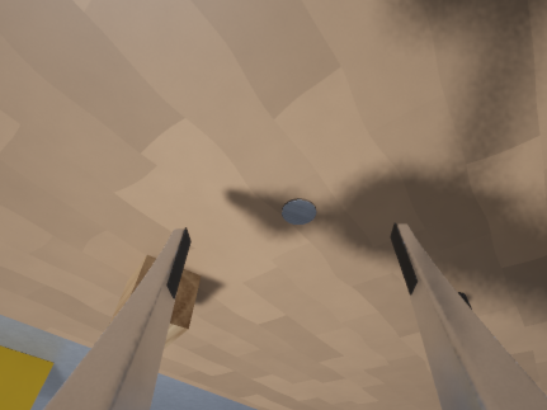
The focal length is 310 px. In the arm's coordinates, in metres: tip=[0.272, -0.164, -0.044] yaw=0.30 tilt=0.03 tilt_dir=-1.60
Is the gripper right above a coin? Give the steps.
Coin: at (298, 211)
Going straight down, the gripper lands at: (289, 182)
Offset right in the picture ≈ 0.005 m
Offset up in the picture ≈ -0.020 m
Picture right, in the arm's axes = (cos(yaw), sin(yaw)) = (cos(0.30), sin(0.30)) = (0.955, 0.296)
Picture up, in the arm's axes = (-sin(yaw), cos(yaw)) = (-0.296, 0.955)
Move = offset right × picture right + offset up × picture up = 0.005 × (0.955, 0.296) + (-0.020) × (-0.296, 0.955) = (0.011, -0.018) m
New position = tip + move = (0.272, -0.164) + (0.011, -0.018) = (0.283, -0.182) m
Length of the move = √(0.011² + (-0.018)²) = 0.021 m
Lined up (within 0.02 m)? 0.021 ≥ 0.02, so no
